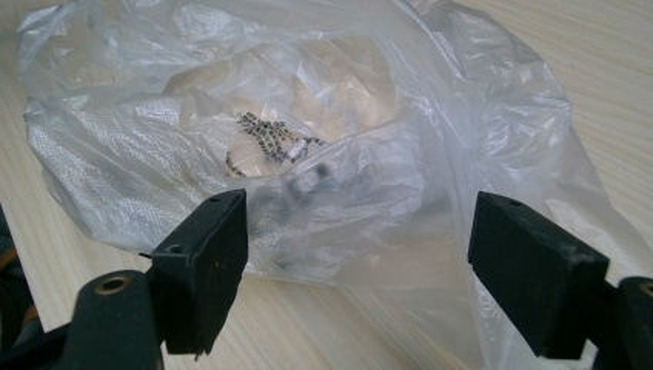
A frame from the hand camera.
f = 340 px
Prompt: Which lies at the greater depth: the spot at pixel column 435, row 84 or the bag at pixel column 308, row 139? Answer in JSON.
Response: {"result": "bag at pixel column 308, row 139"}

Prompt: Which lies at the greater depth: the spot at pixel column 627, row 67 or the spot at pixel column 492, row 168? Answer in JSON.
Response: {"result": "spot at pixel column 627, row 67"}

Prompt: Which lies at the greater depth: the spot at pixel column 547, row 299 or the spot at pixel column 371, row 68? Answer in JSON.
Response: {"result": "spot at pixel column 371, row 68"}

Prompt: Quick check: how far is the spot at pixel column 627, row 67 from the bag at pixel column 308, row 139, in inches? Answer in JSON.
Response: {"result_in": 10.0}

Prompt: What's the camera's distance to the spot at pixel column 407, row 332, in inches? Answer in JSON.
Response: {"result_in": 6.5}

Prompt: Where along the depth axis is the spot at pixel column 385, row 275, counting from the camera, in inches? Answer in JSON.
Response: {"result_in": 6.1}

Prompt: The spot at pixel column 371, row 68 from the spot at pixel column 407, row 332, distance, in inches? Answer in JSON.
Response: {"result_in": 7.2}

